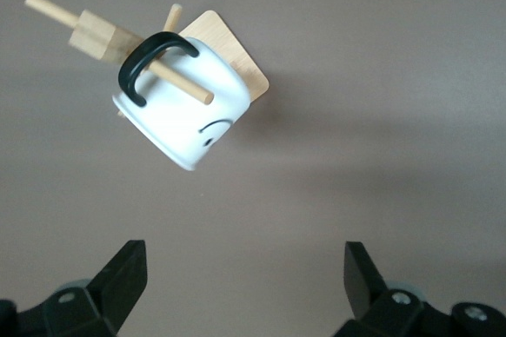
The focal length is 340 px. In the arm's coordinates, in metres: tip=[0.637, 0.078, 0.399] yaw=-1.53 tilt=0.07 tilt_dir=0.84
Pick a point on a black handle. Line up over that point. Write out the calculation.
Black handle: pixel (158, 42)
Going straight down, the gripper lands at: (273, 159)
Gap right in the image ~ -0.068 m
Gap up in the image ~ 0.124 m
Image right, in the arm's axes = (cos(yaw), sin(yaw)) = (cos(-1.53), sin(-1.53)) = (0.041, -0.999)
Image up, in the arm's axes = (-sin(yaw), cos(yaw)) = (0.999, 0.041)
Move = gap right * image right + gap up * image up = -0.068 * (0.041, -0.999) + 0.124 * (0.999, 0.041) = (0.121, 0.073) m
Target = tip + move = (0.637, 0.078) + (0.121, 0.073) = (0.758, 0.151) m
Length of the move = sqrt(0.121**2 + 0.073**2) = 0.141 m
Lined up before moving (within 0.02 m)? 0.141 >= 0.02, so no
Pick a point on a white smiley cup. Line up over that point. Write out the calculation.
White smiley cup: pixel (183, 126)
Going straight down, the gripper lands at: (273, 159)
Gap right in the image ~ -0.061 m
Gap up in the image ~ 0.064 m
Image right, in the arm's axes = (cos(yaw), sin(yaw)) = (cos(-1.53), sin(-1.53)) = (0.041, -0.999)
Image up, in the arm's axes = (-sin(yaw), cos(yaw)) = (0.999, 0.041)
Move = gap right * image right + gap up * image up = -0.061 * (0.041, -0.999) + 0.064 * (0.999, 0.041) = (0.061, 0.064) m
Target = tip + move = (0.637, 0.078) + (0.061, 0.064) = (0.698, 0.142) m
Length of the move = sqrt(0.061**2 + 0.064**2) = 0.088 m
Lined up before moving (within 0.02 m)? 0.088 >= 0.02, so no
